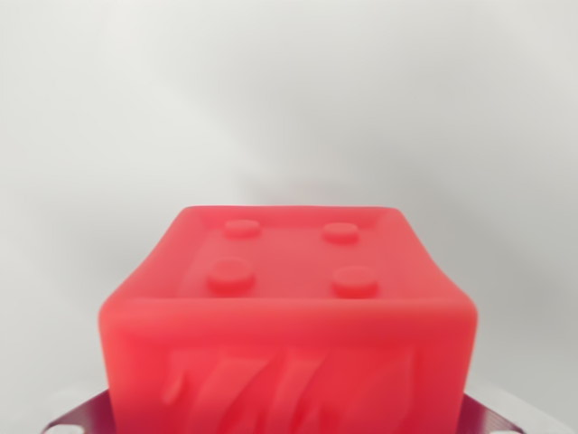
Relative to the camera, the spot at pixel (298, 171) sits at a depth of 0.17 m.
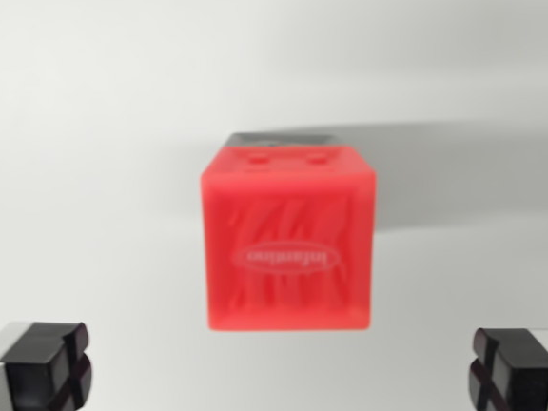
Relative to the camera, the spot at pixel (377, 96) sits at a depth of 0.25 m.
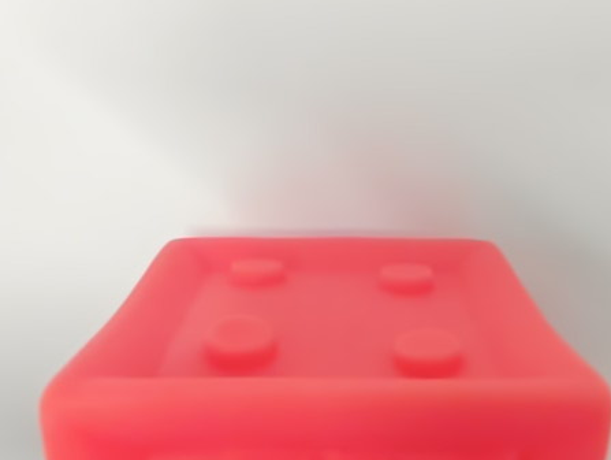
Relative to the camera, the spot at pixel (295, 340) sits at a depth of 0.08 m.
